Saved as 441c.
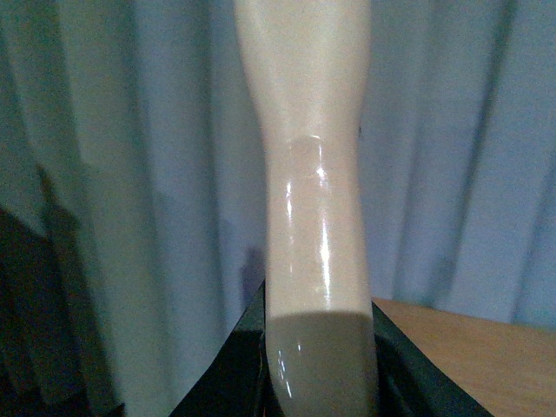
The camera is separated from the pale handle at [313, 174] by 7.8 cm.
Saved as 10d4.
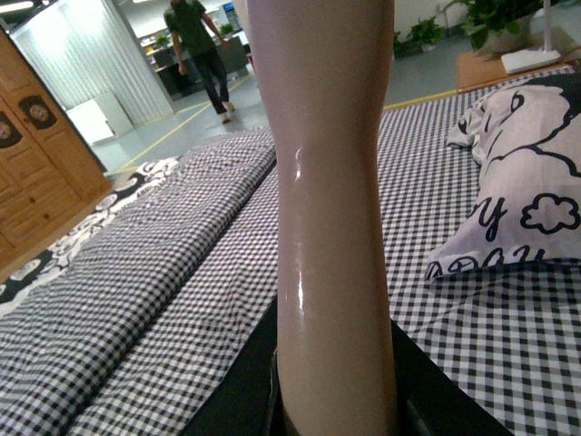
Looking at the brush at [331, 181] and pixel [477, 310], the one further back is pixel [477, 310].
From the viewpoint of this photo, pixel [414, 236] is 80.9 cm away.
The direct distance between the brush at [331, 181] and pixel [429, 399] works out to 4.7 cm.
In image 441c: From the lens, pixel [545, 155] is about 43.3 cm away.
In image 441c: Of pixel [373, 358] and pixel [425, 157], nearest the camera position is pixel [373, 358].
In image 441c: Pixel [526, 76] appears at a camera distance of 41.4 cm.
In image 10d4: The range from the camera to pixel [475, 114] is 92.9 cm.
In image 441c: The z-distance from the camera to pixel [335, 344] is 6.8 cm.
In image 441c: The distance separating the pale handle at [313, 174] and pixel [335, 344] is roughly 3.6 cm.
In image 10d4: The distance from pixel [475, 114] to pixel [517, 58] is 68.8 cm.
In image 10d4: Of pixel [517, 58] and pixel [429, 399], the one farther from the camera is pixel [517, 58].
